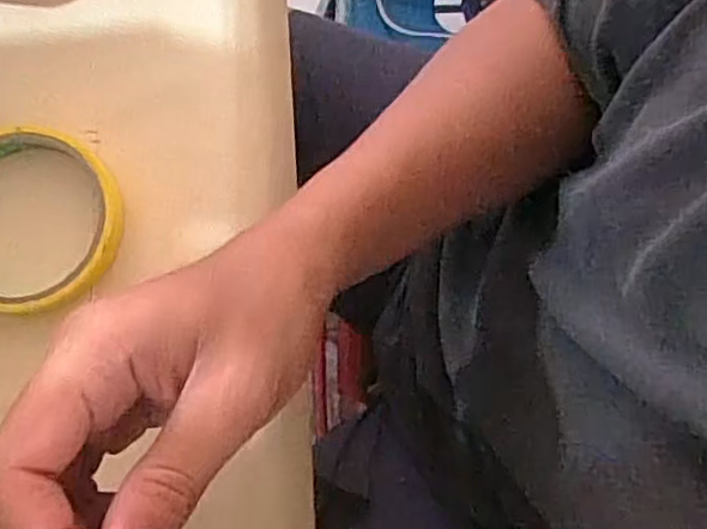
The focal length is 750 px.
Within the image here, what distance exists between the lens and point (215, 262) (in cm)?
27.0

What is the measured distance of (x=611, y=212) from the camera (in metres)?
0.318

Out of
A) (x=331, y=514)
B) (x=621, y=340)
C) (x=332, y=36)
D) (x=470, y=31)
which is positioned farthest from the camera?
(x=332, y=36)

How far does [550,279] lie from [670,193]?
11.4 centimetres

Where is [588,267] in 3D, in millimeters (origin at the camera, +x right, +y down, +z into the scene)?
(105, 0, 345)

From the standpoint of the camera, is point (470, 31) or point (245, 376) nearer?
point (245, 376)

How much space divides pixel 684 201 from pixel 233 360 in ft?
0.530

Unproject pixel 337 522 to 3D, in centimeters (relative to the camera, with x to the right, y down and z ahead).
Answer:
(-1.2, 17.8, 54.1)

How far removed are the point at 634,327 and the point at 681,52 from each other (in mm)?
107

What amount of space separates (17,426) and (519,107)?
0.268m

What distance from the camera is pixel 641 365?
0.994 ft

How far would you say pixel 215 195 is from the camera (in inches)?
14.54

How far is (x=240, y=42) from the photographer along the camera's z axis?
0.384 meters

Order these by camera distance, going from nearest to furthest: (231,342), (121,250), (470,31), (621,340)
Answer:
(231,342) → (621,340) → (121,250) → (470,31)

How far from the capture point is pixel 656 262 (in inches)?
11.10

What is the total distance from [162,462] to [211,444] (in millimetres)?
16

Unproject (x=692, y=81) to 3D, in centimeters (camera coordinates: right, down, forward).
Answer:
(11.9, -6.5, 26.7)

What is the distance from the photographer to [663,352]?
28.6 centimetres

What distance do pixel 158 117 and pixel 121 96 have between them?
2.4 centimetres

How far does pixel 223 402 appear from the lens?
0.791 feet

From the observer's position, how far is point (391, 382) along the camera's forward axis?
549 millimetres

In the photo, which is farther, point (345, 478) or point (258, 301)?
point (345, 478)

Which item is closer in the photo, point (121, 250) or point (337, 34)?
point (121, 250)
